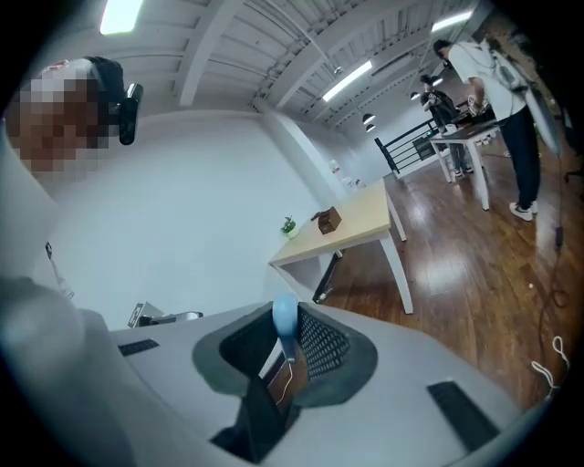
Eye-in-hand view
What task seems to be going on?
The gripper seems to be holding a light blue, rounded object, but the exact task isn't clear.

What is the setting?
It is an indoor workspace with white walls and a shiny wooden floor.

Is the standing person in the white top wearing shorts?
No, they are wearing long dark trousers.

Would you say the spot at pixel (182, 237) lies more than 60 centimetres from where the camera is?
Yes.

